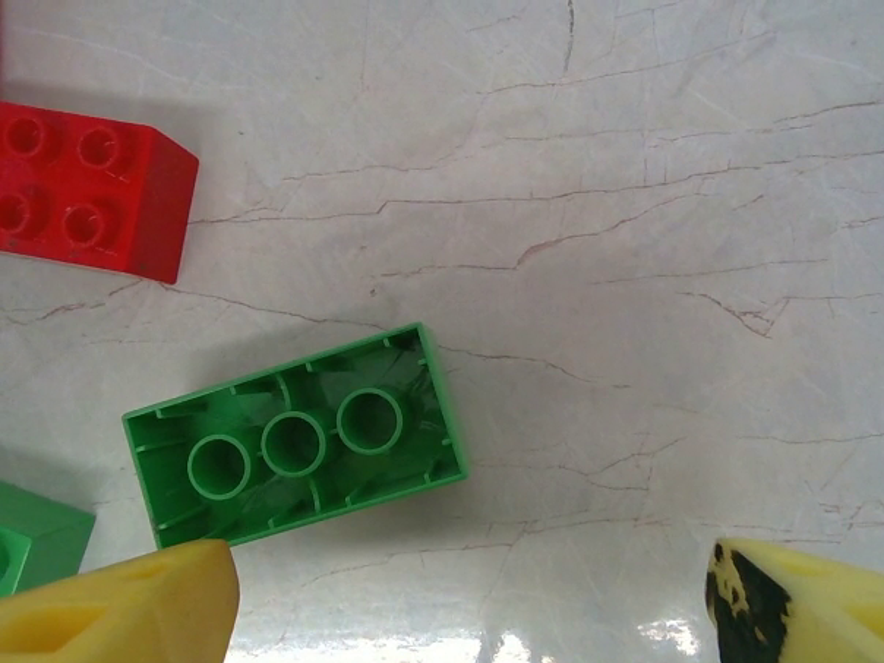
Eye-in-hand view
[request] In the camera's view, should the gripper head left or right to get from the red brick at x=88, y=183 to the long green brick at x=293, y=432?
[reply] Right.
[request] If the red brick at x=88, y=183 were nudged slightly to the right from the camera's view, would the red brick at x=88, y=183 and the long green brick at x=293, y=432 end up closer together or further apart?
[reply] Closer together.
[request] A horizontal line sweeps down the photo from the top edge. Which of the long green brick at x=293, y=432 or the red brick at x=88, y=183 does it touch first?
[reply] The red brick.
